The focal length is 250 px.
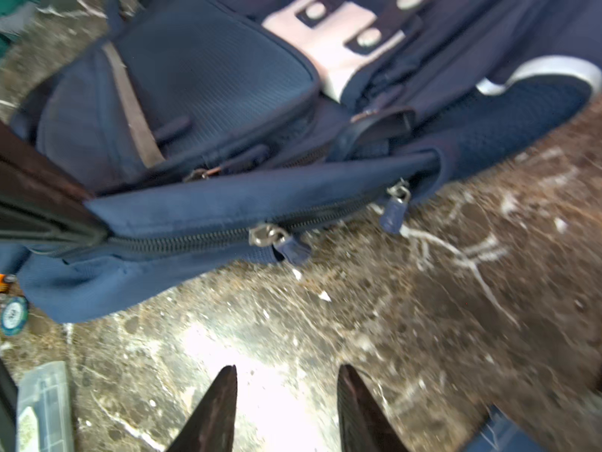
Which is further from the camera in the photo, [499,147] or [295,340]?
[295,340]

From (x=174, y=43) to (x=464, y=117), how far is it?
261 millimetres

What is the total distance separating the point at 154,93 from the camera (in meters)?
0.22

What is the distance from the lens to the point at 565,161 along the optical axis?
0.19 m

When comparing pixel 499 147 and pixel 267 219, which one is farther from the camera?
pixel 499 147

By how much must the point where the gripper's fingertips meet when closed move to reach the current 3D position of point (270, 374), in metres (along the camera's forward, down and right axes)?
(0.100, 0.055, -0.018)

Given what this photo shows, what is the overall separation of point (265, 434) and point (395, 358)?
0.361 ft

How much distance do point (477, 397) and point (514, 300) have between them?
0.207ft

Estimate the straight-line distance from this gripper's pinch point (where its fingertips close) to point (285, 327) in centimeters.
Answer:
10.9

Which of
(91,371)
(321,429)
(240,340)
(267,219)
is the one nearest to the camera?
(267,219)

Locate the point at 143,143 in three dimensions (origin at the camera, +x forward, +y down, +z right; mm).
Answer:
(192, -60, -124)

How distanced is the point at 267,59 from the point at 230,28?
0.06m

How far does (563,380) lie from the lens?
0.530 ft

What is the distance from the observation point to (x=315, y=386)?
7.30 inches

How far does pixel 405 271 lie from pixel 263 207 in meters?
0.13

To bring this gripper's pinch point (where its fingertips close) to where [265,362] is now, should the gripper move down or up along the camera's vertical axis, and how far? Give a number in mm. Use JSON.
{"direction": "down", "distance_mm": 48}

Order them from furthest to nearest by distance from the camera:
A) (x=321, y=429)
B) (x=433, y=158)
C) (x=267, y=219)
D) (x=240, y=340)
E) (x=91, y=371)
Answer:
(x=91, y=371), (x=240, y=340), (x=321, y=429), (x=433, y=158), (x=267, y=219)

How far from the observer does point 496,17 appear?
7.20 inches

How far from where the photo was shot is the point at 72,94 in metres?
0.22

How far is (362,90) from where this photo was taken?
0.19 meters

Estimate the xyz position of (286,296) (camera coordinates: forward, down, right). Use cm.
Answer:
(20.5, 5.4, -1.3)

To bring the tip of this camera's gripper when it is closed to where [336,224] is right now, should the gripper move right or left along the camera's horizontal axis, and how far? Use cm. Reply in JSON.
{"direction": "right", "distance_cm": 3.5}

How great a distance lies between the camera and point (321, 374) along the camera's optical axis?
0.19m

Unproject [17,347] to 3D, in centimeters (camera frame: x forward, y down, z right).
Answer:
(25.1, 12.3, -30.9)

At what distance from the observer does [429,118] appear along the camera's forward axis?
177 millimetres

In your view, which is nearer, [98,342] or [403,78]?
[403,78]

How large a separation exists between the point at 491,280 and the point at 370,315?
8.3 centimetres
